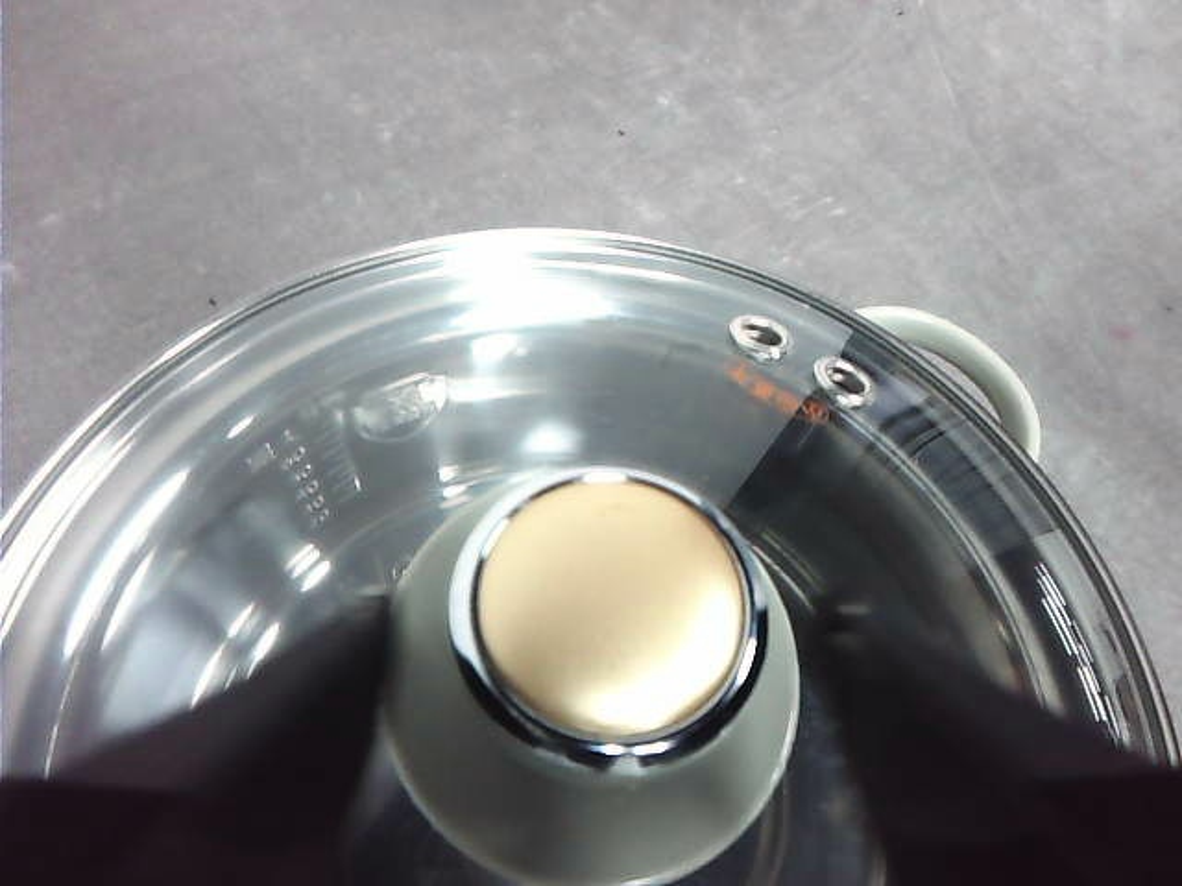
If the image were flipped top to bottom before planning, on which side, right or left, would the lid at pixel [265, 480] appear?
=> Left
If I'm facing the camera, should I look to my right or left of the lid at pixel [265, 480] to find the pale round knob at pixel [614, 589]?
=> Left
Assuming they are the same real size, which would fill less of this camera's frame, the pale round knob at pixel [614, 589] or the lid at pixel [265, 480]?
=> The lid
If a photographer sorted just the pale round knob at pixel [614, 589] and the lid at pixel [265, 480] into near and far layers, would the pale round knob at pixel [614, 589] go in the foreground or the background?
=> The foreground
